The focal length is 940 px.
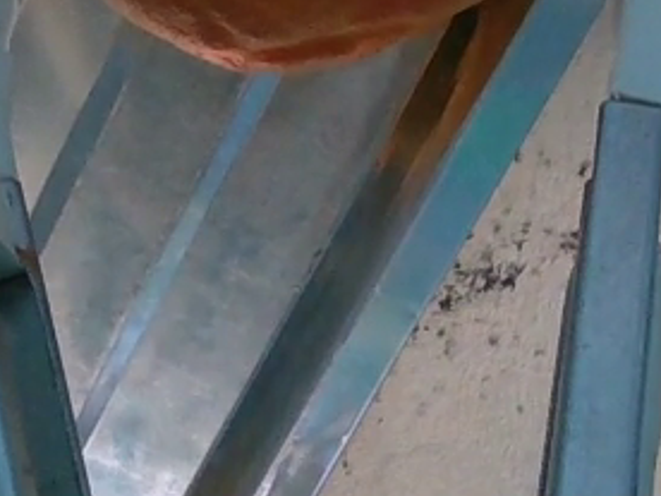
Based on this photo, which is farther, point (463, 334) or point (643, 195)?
point (463, 334)

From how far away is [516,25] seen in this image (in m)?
0.165

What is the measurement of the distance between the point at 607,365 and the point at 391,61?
9.7cm

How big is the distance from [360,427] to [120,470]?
0.151ft

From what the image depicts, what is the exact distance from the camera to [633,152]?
0.086 m

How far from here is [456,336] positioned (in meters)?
0.177

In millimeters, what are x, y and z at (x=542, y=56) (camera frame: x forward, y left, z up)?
(167, -37, 33)

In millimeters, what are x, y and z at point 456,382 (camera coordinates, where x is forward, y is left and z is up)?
(178, -24, -26)

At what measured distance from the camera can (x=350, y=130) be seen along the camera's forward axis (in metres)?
0.167

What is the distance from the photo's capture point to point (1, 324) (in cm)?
8.9

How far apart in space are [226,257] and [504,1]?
0.066 metres

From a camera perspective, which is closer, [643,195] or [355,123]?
[643,195]

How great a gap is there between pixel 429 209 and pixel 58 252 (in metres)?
0.067

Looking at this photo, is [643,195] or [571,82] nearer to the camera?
[643,195]

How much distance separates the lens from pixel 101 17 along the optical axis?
6.27 inches

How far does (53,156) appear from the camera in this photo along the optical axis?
0.534 ft

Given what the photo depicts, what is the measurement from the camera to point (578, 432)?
7.8 centimetres

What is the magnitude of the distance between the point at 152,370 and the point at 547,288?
75mm

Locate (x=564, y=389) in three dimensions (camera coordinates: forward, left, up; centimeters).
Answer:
(8.0, -2.0, -1.2)

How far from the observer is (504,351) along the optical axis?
0.178 m
